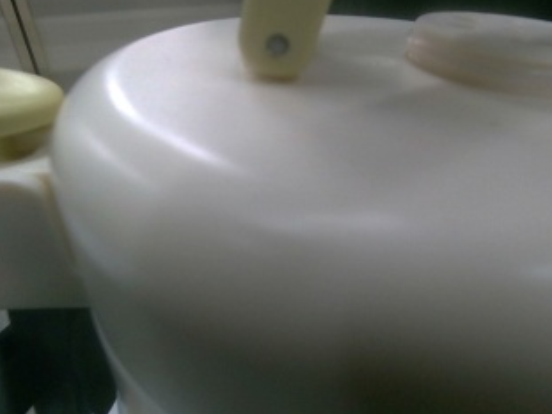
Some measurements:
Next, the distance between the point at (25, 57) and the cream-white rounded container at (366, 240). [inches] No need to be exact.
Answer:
About 54 inches.
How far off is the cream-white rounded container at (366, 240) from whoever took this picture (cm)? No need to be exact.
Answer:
About 4 centimetres.
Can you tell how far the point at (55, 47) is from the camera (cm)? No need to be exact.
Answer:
About 116 centimetres.
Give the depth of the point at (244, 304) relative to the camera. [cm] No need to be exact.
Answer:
About 4 centimetres.
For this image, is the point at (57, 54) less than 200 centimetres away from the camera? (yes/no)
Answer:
Yes.
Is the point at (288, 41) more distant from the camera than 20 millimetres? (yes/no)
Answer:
Yes.
